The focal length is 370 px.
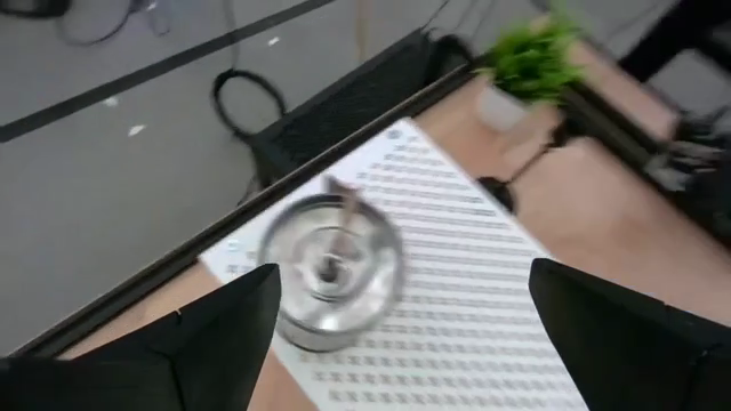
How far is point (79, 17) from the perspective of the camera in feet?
5.278

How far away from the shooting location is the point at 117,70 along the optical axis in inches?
59.87

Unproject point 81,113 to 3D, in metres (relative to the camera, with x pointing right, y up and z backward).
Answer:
(-1.108, 0.371, -1.415)

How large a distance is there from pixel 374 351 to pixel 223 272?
12.0cm

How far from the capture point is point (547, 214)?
49.7cm

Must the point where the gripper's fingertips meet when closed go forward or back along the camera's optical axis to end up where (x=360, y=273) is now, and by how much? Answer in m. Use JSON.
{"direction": "forward", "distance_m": 0.073}

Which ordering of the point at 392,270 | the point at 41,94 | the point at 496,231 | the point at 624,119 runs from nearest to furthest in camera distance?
the point at 392,270
the point at 496,231
the point at 624,119
the point at 41,94

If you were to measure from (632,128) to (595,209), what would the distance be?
0.168 meters

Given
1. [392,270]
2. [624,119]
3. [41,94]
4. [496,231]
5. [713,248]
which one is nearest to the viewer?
[392,270]

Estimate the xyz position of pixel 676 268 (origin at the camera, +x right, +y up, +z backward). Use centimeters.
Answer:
(41.4, -8.0, -49.1)

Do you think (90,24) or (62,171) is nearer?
(62,171)

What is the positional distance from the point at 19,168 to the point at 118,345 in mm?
1702

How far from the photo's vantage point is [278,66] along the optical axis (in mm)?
1673

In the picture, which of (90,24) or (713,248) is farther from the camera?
(90,24)

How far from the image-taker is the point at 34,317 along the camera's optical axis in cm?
108.8

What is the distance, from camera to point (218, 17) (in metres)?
1.738

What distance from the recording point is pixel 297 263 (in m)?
0.182

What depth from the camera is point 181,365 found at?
61 mm

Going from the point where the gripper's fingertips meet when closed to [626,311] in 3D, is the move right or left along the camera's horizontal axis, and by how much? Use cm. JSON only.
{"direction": "right", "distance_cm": 4.0}

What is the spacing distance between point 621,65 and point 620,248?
55.4 cm

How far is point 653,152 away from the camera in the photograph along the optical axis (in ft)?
1.842

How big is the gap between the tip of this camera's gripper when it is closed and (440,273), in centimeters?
18.4

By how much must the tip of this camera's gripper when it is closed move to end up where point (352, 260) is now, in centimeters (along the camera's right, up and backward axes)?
(-1.8, -0.6, -7.5)

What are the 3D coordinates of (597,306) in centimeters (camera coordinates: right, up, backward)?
(4.9, -2.1, -7.8)

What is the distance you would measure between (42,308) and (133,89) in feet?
2.899

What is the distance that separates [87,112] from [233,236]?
1569 millimetres

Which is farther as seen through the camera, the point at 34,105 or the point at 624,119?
the point at 34,105
